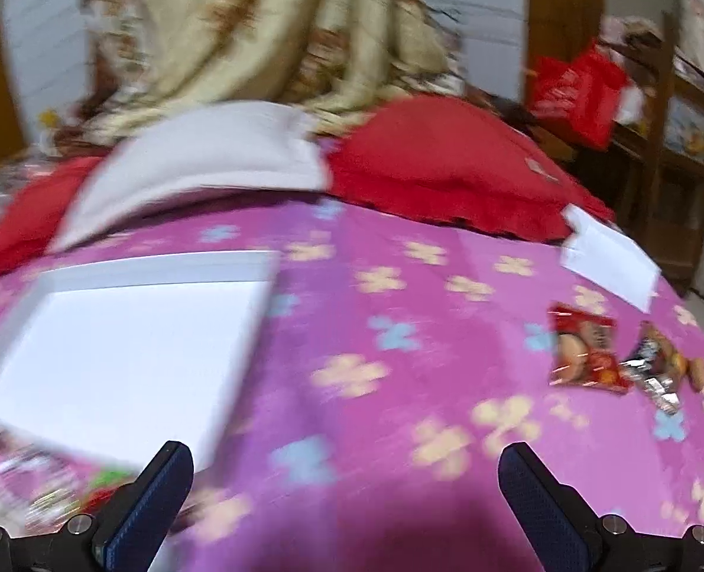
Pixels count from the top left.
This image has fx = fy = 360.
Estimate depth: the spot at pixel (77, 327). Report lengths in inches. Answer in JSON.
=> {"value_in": 12.1}
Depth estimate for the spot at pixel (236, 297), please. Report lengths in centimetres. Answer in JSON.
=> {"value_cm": 32.5}
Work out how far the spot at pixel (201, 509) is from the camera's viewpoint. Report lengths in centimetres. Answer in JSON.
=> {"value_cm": 17.7}
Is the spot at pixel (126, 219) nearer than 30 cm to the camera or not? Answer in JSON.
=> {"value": false}
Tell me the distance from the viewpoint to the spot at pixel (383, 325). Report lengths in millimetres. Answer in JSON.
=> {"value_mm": 288}
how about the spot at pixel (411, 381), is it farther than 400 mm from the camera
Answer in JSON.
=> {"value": false}
